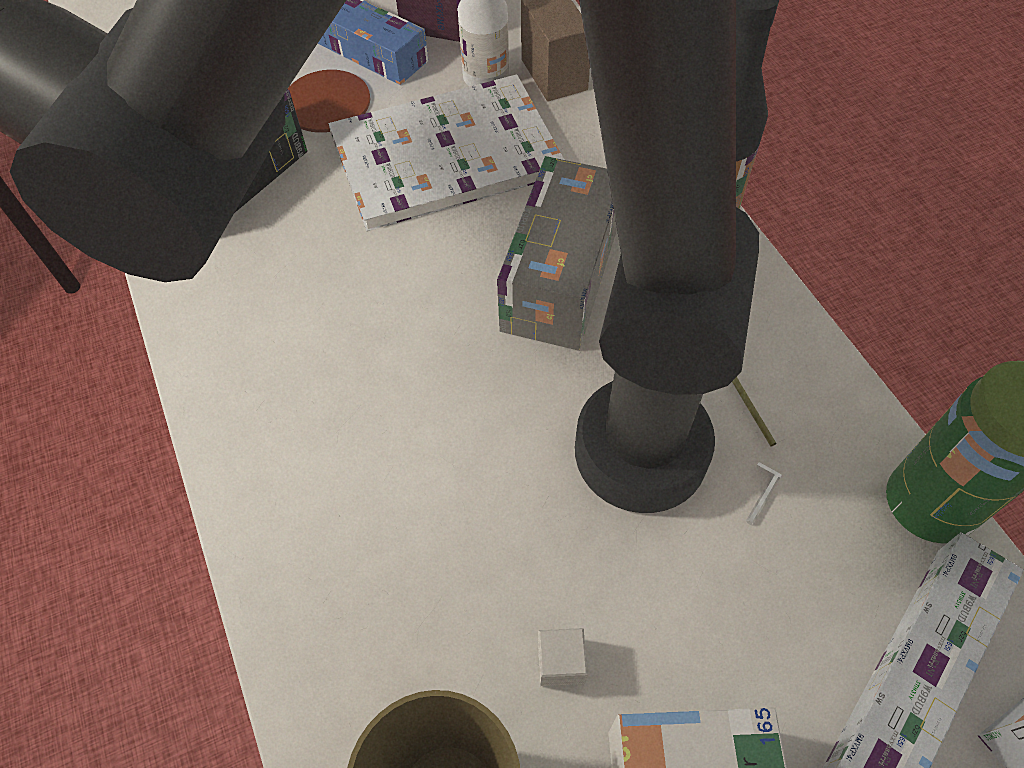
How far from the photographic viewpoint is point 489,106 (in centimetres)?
80.5

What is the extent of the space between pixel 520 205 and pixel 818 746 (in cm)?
48.8

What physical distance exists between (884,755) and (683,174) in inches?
14.19

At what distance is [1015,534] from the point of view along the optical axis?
1.254m

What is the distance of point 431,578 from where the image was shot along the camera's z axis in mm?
584

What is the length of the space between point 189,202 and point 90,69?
2.57 inches

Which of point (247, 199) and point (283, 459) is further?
point (247, 199)

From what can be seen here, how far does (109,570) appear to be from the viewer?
4.095ft

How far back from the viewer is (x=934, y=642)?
519mm

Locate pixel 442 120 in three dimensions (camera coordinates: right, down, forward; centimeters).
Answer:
(-6.6, -24.9, 79.6)

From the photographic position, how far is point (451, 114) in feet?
2.625

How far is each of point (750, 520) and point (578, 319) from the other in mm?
193

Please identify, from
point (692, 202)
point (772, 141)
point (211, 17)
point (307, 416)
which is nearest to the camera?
point (211, 17)

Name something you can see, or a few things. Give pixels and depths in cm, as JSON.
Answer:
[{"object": "block", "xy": [562, 657], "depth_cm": 52.7}, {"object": "coaster", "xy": [328, 98], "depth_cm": 83.1}]

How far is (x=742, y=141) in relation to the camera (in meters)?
0.609

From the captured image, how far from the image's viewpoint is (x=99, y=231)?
1.092ft

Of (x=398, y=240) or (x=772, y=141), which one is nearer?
(x=398, y=240)

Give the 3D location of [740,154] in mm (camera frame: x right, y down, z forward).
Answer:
(168, -169, 620)
